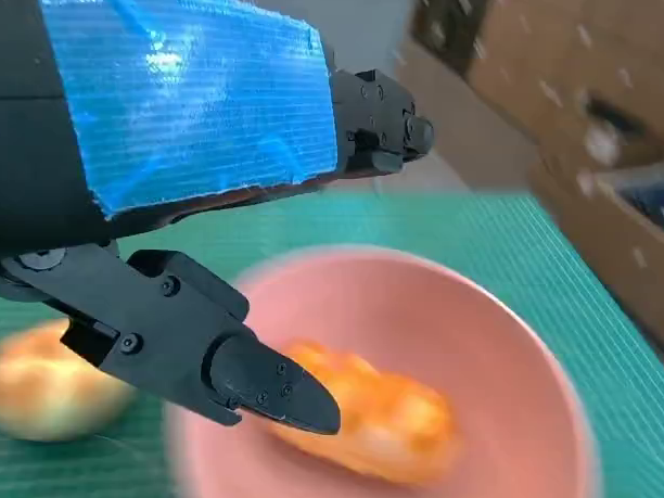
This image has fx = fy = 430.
The scene depth at the spot at (437, 431) is 209 millimeters.
The 3D distance between the spot at (659, 28) and the spot at (662, 143) comes to 406 millimeters.
The distance between the lens and the spot at (662, 143) is 1541 millimeters.
Measured from the camera, the spot at (534, 24) is 2007 millimeters away.
The range from the camera to the spot at (170, 233) is 422 millimeters.
